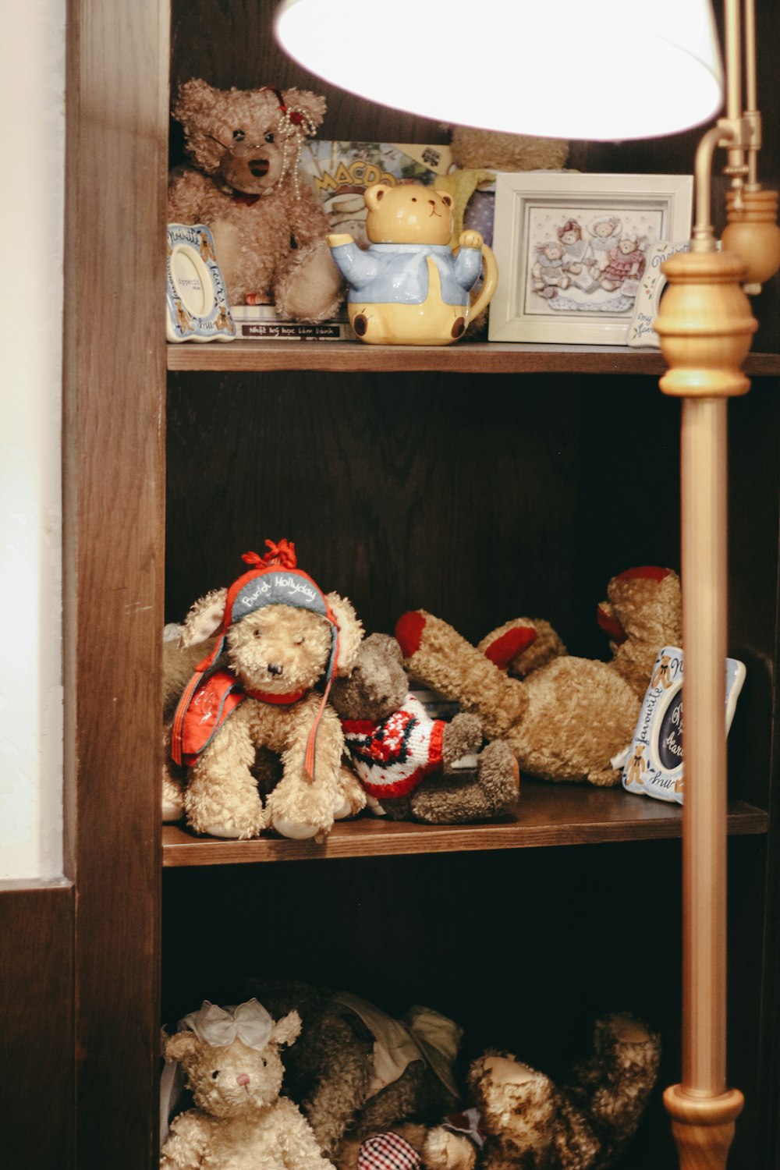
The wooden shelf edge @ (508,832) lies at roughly 1889 mm from the camera.
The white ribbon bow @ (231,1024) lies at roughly 1978 mm from the camera.
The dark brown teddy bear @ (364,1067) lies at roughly 2094 mm from the camera.
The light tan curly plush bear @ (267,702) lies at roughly 1914 mm from the camera.
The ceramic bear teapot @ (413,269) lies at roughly 1877 mm from the camera.
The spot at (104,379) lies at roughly 1721 mm from the camera.
